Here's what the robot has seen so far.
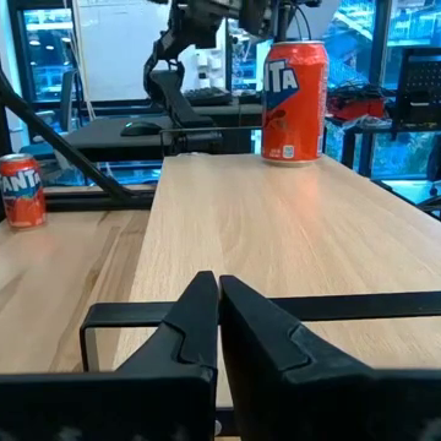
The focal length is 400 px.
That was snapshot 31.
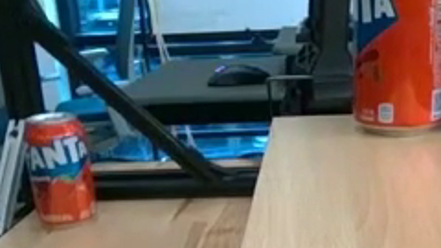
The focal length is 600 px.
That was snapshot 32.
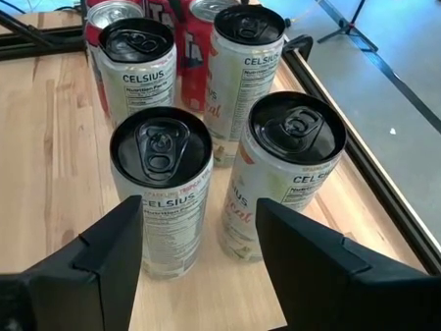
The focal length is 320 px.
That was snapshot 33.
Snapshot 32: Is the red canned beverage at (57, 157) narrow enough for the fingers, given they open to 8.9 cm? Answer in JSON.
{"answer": true}

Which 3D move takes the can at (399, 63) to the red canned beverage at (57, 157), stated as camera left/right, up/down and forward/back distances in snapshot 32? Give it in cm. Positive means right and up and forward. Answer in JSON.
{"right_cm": -34.5, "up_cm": -3.8, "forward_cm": 26.6}

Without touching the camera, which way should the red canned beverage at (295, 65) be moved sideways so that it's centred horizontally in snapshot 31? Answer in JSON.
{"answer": "left"}

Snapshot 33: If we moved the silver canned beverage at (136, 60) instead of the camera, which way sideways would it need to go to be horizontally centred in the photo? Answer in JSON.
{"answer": "right"}

